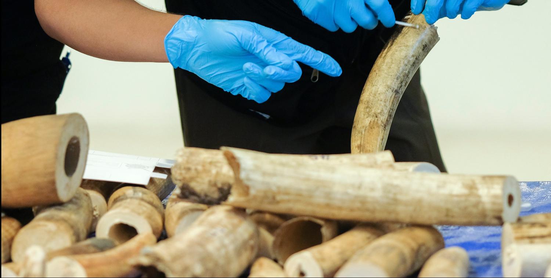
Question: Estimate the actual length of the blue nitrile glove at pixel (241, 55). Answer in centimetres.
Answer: approx. 22.3 cm

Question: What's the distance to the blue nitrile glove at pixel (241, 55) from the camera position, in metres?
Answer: approx. 1.029 m

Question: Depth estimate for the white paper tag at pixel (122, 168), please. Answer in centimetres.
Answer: approx. 93.5 cm

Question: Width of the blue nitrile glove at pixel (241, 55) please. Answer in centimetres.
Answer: approx. 9.1 cm

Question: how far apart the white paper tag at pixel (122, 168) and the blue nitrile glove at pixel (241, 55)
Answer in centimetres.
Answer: approx. 21.5 cm

